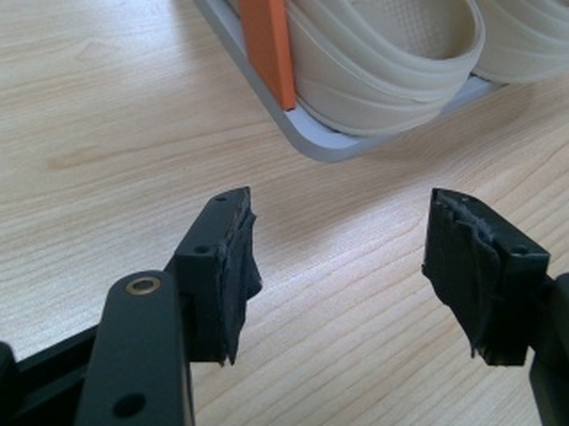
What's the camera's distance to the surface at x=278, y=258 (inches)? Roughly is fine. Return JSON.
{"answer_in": 7}
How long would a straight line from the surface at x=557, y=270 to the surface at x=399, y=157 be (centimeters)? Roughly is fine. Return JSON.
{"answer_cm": 10}
